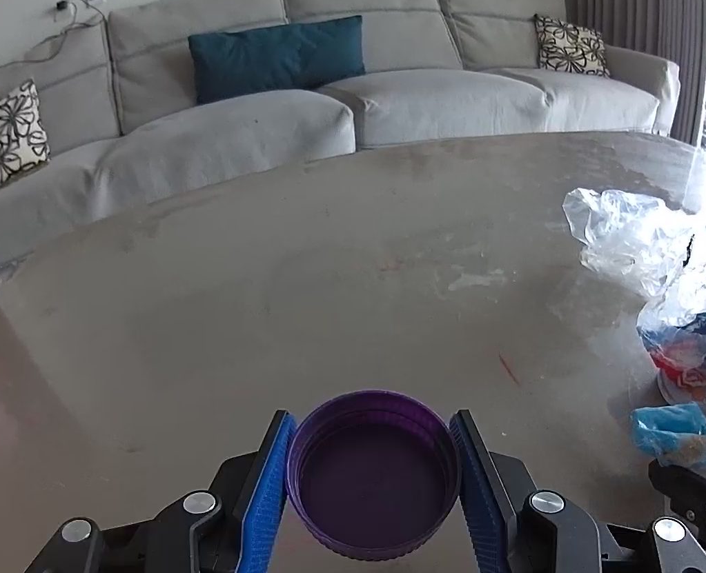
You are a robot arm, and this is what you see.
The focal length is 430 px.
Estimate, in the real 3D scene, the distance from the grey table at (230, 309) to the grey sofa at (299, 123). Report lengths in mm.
Roughly 941 mm
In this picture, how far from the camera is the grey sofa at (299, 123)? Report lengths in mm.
Roughly 1126 mm
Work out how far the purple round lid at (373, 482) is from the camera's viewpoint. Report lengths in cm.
Roughly 10.6 cm
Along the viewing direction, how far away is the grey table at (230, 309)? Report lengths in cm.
Roughly 31.6 cm
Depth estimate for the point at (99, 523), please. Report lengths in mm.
Roughly 171 mm
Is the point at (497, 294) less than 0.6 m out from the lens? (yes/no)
Yes
